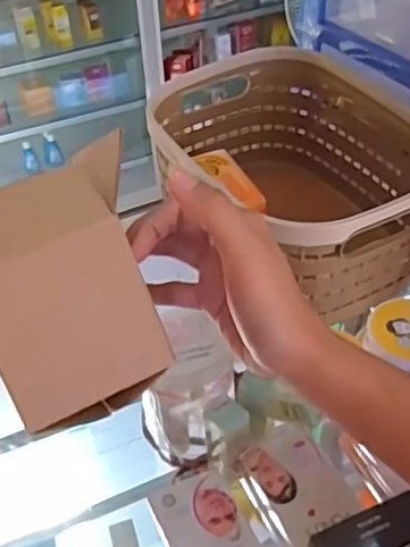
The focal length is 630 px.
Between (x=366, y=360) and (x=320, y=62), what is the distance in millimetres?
283

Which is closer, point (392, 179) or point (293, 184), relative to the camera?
point (392, 179)

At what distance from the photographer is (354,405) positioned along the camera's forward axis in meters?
0.309

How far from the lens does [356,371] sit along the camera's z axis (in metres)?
0.308

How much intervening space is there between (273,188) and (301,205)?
32 millimetres

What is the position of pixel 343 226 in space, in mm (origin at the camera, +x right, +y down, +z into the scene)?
(80, -27, 376)

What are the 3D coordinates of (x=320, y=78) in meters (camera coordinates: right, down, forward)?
(0.091, -0.153, 0.512)

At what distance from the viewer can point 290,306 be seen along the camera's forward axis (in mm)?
301

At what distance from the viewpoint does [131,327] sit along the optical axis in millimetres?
310

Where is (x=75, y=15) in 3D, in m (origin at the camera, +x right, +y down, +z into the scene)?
(-0.341, -0.675, 1.661)

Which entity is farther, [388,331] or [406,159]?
[388,331]

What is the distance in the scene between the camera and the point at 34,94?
5.792 ft

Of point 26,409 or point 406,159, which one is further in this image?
point 406,159

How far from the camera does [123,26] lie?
207.2cm

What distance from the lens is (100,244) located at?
30.4 centimetres

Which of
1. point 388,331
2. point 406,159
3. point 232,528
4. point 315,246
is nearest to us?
point 315,246

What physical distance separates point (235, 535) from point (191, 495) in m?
0.053

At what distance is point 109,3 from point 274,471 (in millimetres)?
1831

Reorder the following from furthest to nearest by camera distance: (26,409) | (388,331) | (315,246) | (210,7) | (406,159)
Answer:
(210,7) > (388,331) > (406,159) > (315,246) > (26,409)

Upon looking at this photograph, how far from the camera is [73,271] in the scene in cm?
30.2

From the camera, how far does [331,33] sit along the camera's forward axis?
0.512 metres

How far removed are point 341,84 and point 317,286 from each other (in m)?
0.181

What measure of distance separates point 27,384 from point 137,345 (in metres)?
0.056
